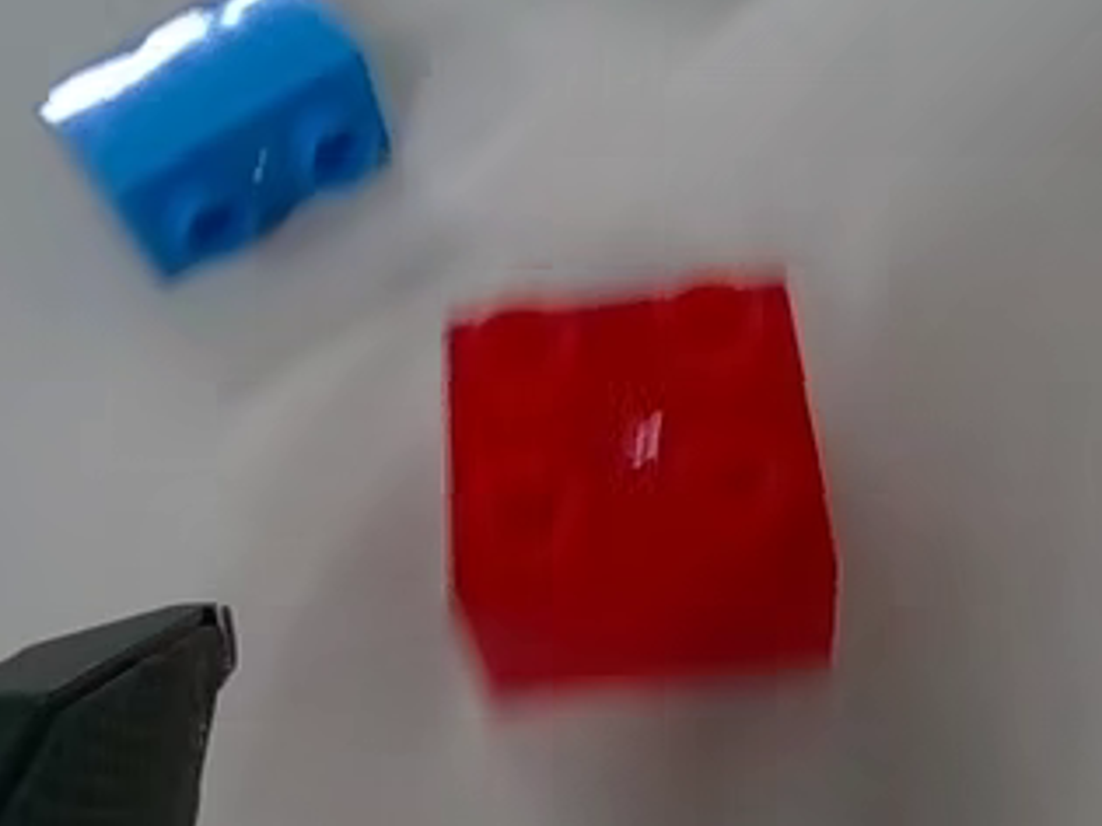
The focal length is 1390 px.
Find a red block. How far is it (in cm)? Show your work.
Location: (641, 477)
Opposite edges: (616, 297), (653, 684)
Apparent size = sqrt((653 - 616)^2 + (684 - 297)^2) = 389 px
True size: about 3.6 cm
Distance from the camera = focal length * true size / apparent size = 1390 * 3.6 / 389 = 12.9 cm
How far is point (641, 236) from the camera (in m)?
0.17
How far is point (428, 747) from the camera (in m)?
0.13
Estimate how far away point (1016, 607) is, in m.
0.13
